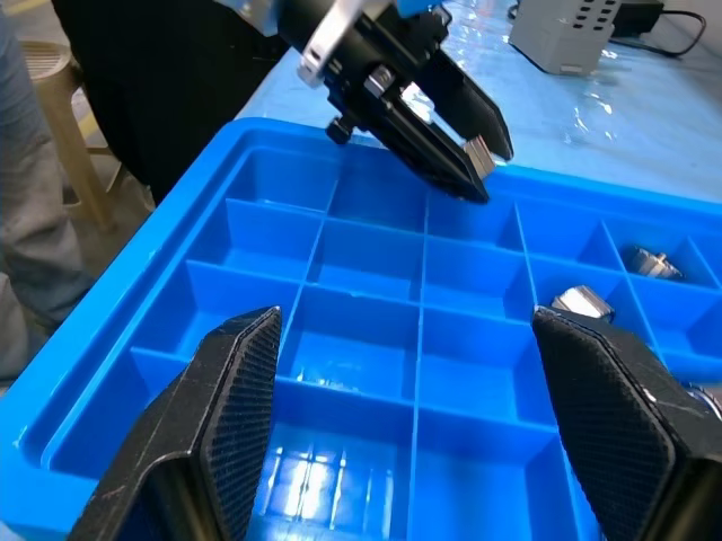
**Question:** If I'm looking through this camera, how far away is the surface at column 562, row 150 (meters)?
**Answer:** about 0.391 m

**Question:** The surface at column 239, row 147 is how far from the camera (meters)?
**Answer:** about 0.238 m

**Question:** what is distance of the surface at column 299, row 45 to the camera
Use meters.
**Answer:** about 0.213 m

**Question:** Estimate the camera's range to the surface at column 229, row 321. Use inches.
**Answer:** about 3.5 in

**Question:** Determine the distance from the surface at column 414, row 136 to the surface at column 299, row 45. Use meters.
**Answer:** about 0.074 m

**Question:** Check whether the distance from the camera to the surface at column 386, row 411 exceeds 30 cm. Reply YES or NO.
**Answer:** NO

